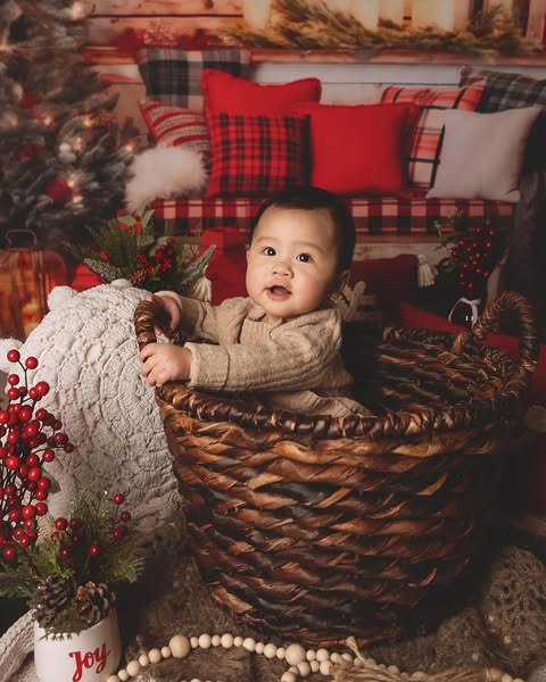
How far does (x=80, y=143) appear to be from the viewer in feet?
9.81

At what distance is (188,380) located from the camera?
833 mm

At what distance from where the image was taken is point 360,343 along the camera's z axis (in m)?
1.21

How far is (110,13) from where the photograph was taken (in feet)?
10.2

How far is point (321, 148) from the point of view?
279 cm

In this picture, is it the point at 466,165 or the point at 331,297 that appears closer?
the point at 331,297

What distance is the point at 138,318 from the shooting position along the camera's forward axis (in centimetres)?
89

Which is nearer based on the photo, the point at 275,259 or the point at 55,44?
the point at 275,259

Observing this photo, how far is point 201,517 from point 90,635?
184mm

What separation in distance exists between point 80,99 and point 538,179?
1955 mm

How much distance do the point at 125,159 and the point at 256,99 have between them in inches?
23.6

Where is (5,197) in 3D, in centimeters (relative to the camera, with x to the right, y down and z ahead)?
(-112, -60, 296)

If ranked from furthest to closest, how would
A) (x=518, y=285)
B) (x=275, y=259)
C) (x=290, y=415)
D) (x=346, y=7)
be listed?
(x=346, y=7), (x=518, y=285), (x=275, y=259), (x=290, y=415)

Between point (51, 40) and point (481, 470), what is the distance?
2843 millimetres

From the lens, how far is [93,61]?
10.3 ft

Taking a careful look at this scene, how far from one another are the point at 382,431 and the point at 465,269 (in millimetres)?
964

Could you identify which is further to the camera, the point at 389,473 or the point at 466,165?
the point at 466,165

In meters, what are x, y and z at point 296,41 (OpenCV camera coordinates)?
(0.10, -1.33, 3.13)

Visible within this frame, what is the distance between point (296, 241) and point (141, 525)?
1.69 feet

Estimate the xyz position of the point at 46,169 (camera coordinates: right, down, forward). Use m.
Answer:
(-0.94, -0.71, 2.94)

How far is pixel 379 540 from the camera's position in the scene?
2.58ft

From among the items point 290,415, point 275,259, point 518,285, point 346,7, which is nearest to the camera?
point 290,415

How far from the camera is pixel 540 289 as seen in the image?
2570 mm
